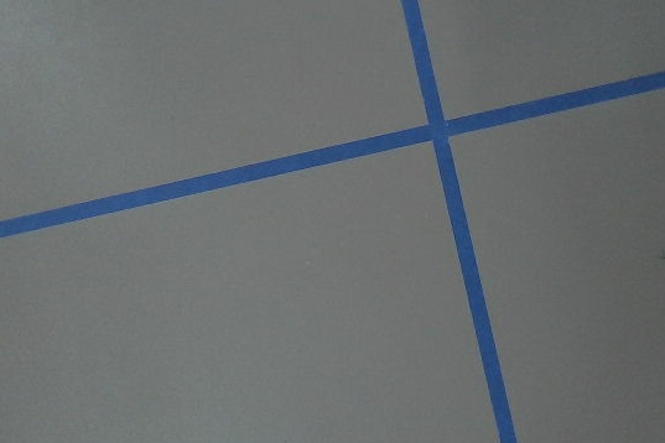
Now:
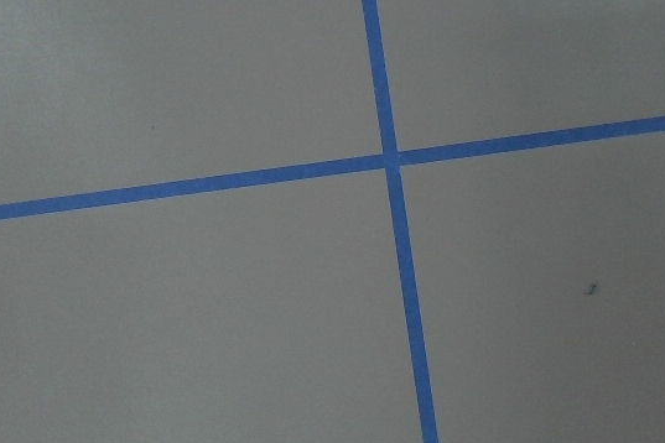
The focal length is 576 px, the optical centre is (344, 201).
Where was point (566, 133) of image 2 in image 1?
[629, 83]
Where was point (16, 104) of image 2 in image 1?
[18, 105]
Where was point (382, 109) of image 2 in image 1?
[423, 75]
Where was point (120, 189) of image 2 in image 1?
[144, 189]
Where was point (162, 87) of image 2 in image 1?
[178, 71]
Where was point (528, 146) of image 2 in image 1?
[588, 102]
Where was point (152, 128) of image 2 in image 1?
[172, 118]
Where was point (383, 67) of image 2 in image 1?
[421, 27]
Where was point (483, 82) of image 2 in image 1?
[533, 35]
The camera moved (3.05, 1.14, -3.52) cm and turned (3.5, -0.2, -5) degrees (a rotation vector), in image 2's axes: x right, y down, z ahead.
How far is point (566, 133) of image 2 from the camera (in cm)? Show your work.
In image 1: (629, 83)
Lens distortion: small
Without the rotation = (629, 83) rotated by (-3.5, 0.2, 5) degrees = (636, 144)
Parallax in x = 636 - 566 = 70 px
Pixels from centre = 636 - 344 = 292 px
Depth = (focal length × move right - pixels from centre × move ahead) / parallax = (576 × 3.05 - 292 × (-3.52)) / 70 = (1756.8 - (-1027.84)) / 70 = 2784.64 / 70 = 39.8 cm
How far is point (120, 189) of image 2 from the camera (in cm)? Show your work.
In image 1: (144, 189)
Lens distortion: small
Without the rotation = (144, 189) rotated by (-3.5, 0.2, 5) degrees = (147, 207)
Parallax in x = 147 - 120 = 27 px
Pixels from centre = 147 - 344 = -197 px
Depth = (focal length × move right - pixels from centre × move ahead) / parallax = (576 × 3.05 - (-197) × (-3.52)) / 27 = (1756.8 - 693.44) / 27 = 1063.36 / 27 = 39.4 cm
